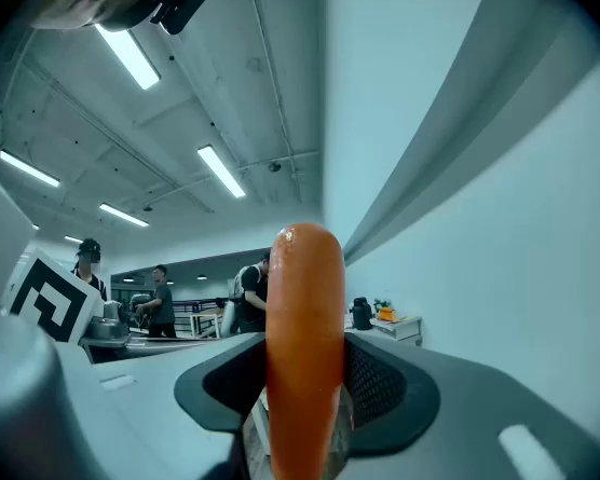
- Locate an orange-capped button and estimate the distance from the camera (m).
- can't see any orange-capped button
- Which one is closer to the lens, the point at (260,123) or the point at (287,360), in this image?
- the point at (287,360)
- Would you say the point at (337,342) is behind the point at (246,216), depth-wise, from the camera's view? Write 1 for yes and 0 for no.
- 0
